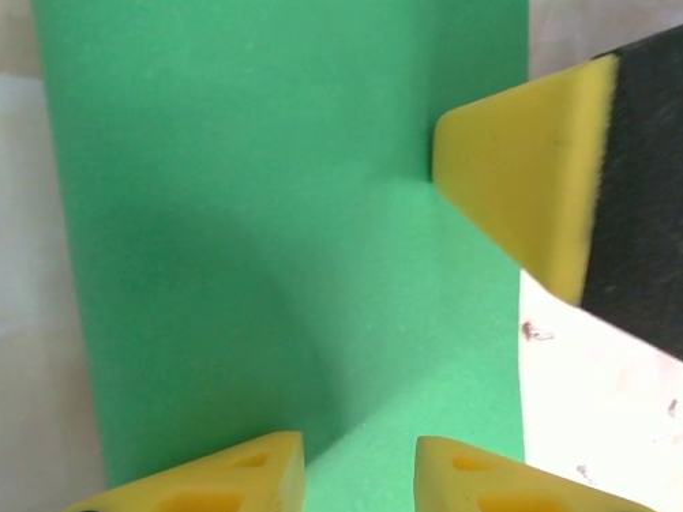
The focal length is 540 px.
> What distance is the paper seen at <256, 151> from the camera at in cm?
Around 8.7 centimeters.
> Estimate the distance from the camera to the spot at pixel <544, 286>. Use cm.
Around 7.4 centimeters.
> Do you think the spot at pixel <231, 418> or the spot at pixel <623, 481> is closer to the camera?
The spot at pixel <231, 418>.
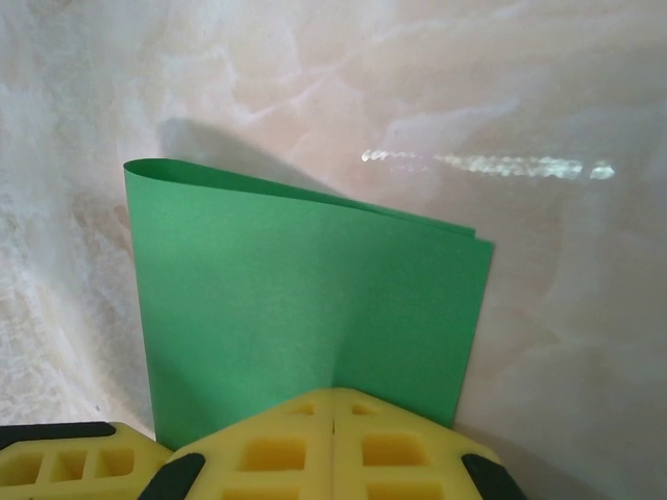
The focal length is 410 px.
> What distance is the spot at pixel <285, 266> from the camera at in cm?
Around 8.9 centimeters.
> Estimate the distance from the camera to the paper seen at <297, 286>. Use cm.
Around 8.9 centimeters.
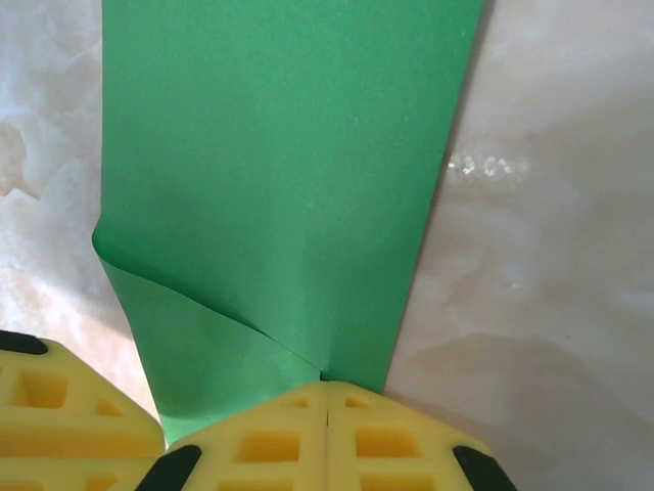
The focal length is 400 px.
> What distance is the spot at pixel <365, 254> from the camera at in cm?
Around 8.1 centimeters.
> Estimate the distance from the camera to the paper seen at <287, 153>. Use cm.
Around 8.4 centimeters.
